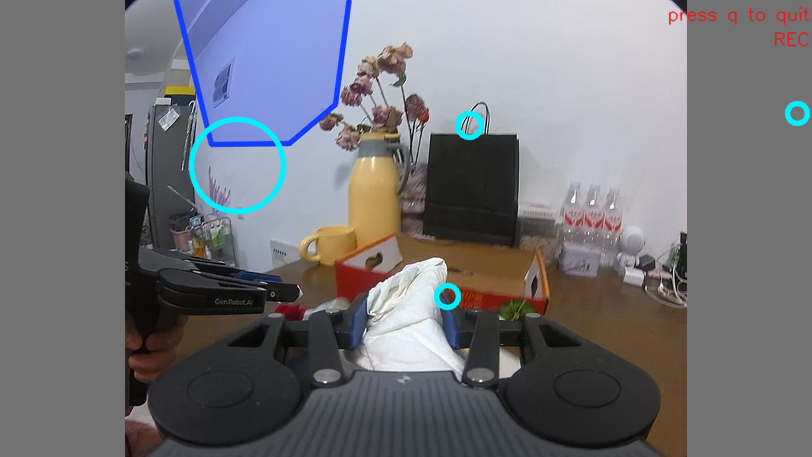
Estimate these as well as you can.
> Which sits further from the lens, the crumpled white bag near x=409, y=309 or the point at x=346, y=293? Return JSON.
{"estimate": "point at x=346, y=293"}
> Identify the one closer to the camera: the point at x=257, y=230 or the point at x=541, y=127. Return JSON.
{"estimate": "point at x=541, y=127"}
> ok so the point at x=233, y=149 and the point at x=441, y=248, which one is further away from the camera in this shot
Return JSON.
{"estimate": "point at x=233, y=149"}
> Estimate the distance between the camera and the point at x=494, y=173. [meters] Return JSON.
{"estimate_m": 0.628}
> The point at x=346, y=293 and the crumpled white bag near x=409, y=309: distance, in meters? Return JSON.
{"estimate_m": 0.334}
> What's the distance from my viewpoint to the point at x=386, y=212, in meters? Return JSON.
{"estimate_m": 0.644}
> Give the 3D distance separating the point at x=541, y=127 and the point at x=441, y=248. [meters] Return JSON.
{"estimate_m": 0.463}
